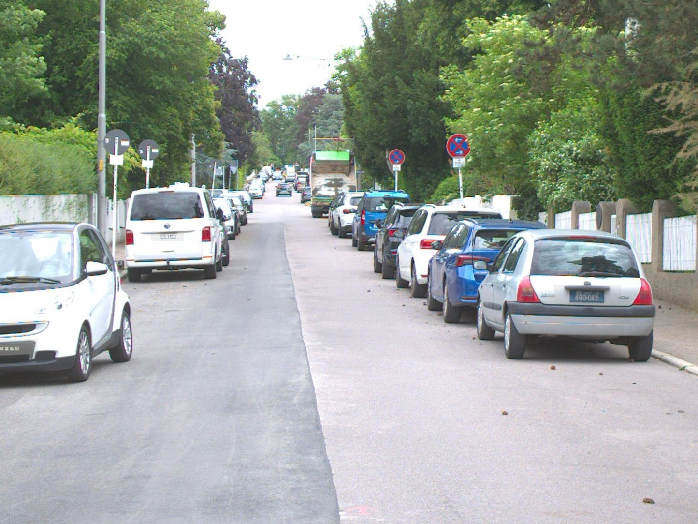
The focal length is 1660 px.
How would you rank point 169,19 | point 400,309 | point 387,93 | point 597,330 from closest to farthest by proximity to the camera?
point 597,330 < point 400,309 < point 169,19 < point 387,93

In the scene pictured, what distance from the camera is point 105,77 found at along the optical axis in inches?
2087

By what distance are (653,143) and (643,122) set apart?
0.40 metres

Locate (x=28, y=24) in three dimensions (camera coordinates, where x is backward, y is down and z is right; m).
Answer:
(-43.51, -6.18, -8.41)

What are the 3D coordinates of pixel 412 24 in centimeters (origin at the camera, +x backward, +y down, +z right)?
(-7480, -1063, 286)

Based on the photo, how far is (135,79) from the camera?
175ft

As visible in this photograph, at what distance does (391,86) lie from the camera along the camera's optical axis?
7448cm

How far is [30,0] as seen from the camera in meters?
50.9

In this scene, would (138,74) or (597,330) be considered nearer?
(597,330)

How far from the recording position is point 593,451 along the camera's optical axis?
37.2 feet

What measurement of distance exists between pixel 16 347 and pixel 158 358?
264cm

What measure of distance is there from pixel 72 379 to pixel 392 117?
59.4 metres

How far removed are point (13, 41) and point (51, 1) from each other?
8.08m

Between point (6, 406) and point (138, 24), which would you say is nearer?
point (6, 406)

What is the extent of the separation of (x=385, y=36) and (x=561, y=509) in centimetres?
6983

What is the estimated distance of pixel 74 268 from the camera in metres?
17.6

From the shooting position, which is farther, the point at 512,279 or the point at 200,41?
the point at 200,41

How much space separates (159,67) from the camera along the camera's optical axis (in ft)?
174

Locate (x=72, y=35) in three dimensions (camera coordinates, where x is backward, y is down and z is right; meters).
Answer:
(-53.90, -7.31, -9.00)

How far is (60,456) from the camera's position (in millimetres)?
11137

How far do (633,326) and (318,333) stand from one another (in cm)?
482

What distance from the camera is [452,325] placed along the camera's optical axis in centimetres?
2301

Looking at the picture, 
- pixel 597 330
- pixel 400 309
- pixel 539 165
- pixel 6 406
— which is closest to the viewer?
pixel 6 406
